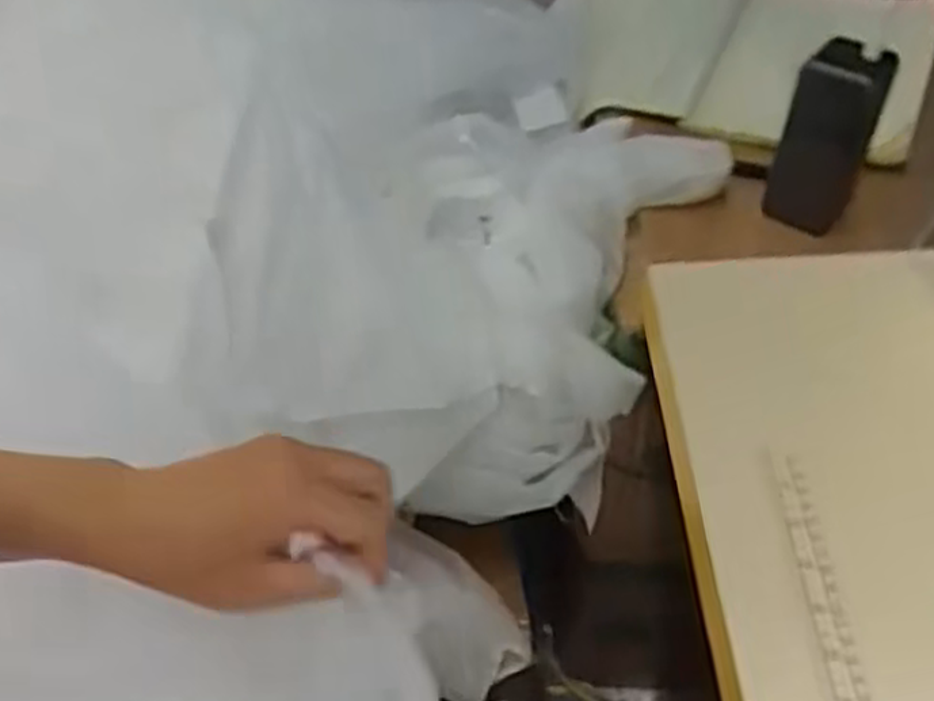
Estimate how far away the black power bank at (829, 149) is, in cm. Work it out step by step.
Opposite edges: (859, 42), (794, 229)
Real size ~ 15.1 cm
Apparent size = sqrt((859 - 794)**2 + (229 - 42)**2) = 198 px
Focal length ~ 960 px
Depth = focal length * real size / apparent size = 960 * 15.1 / 198 = 73.2 cm
